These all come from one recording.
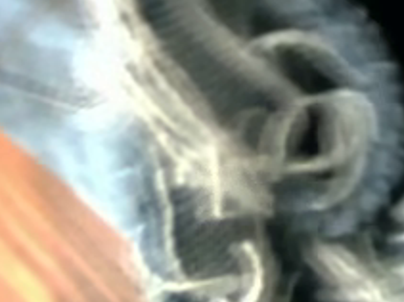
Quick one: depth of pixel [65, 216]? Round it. Roughly 43 centimeters.
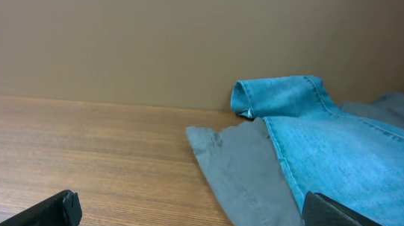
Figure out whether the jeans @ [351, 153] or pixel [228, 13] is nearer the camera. The jeans @ [351, 153].
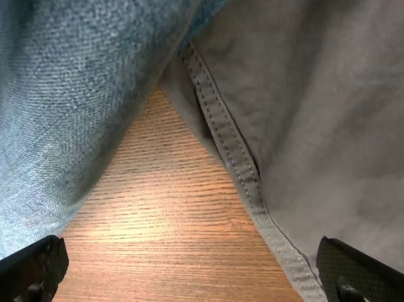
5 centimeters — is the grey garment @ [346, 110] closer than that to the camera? Nope.
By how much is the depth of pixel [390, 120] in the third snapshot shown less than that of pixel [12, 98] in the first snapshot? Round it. 30 centimeters.
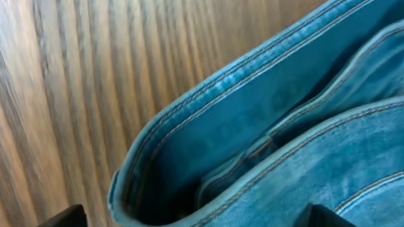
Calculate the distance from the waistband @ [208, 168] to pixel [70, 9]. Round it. Roughly 8 centimeters.
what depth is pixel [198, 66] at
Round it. Roughly 12 centimeters.
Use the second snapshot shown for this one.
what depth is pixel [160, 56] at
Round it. Roughly 59 centimeters.
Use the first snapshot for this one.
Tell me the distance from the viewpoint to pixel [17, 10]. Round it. Roughly 39 centimeters.
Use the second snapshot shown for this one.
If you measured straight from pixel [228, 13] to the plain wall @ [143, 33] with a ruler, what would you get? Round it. Roughly 20 centimeters.
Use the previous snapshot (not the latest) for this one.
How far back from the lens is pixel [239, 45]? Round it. Roughly 11 centimeters.
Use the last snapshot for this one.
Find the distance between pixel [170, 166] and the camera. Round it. Roughly 11 centimeters.
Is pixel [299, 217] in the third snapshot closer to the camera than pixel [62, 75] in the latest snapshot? Nope.
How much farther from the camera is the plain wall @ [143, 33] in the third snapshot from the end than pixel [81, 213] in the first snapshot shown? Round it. 15 centimeters.
